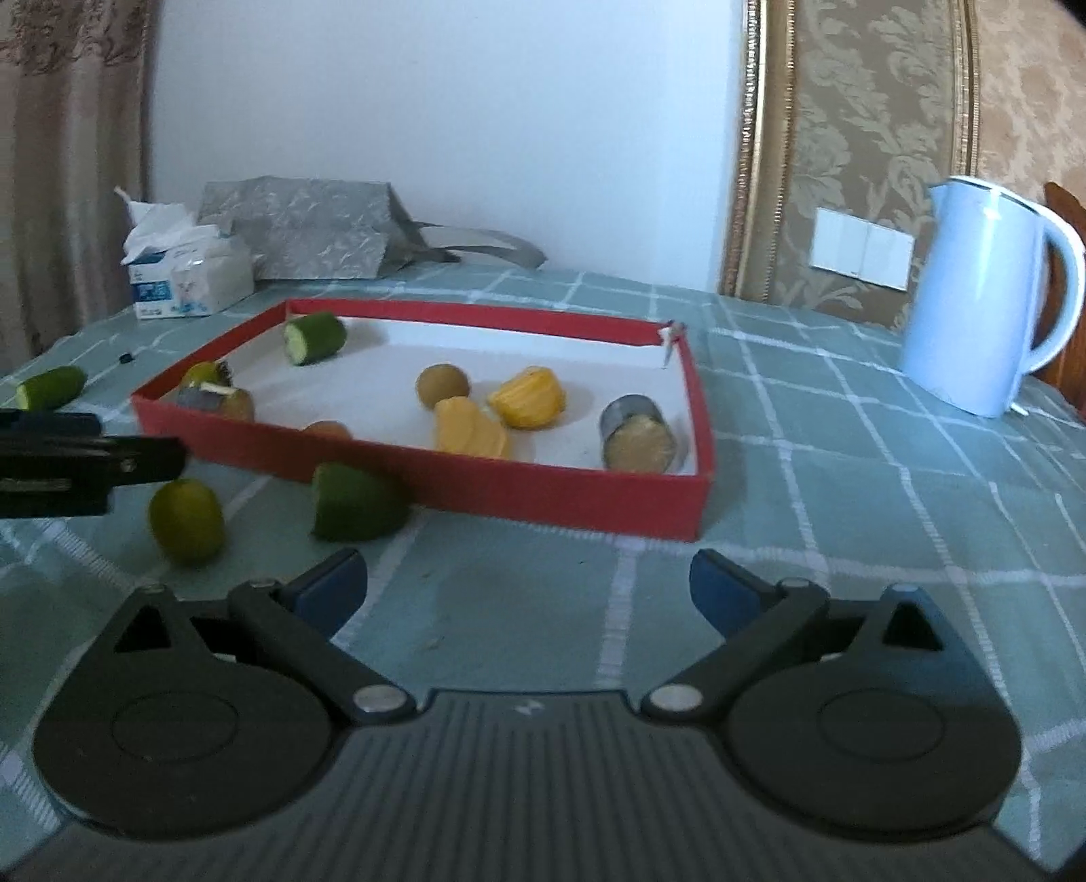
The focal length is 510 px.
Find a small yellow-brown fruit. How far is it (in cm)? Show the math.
Position in the image: (533, 399)
Edges: (513, 377), (547, 425)
Span in the image = √((547 - 513)² + (425 - 377)²) = 59 px
Physical span ≈ 3.2 cm
Depth = focal length × physical span / span in the image = 510 × 3.2 / 59 = 27.7 cm
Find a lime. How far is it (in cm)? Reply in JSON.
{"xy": [186, 522], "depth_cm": 16.7}
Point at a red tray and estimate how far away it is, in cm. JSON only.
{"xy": [662, 507], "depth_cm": 20.1}
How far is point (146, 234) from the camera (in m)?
0.425
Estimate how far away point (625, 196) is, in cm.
72.7
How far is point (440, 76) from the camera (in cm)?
68.1
